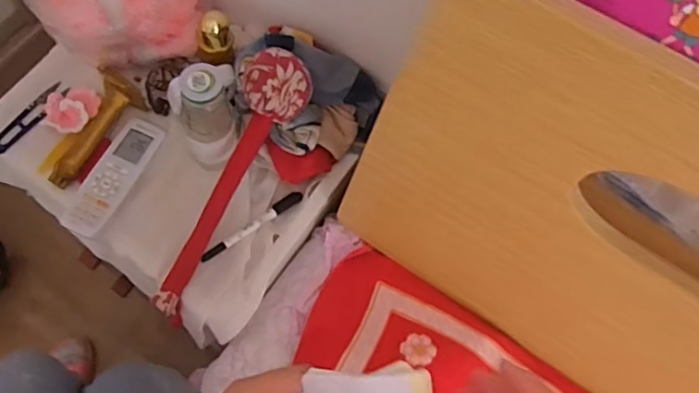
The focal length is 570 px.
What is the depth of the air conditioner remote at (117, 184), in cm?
68.5
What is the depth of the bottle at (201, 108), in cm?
63.7
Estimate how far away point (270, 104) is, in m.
0.60
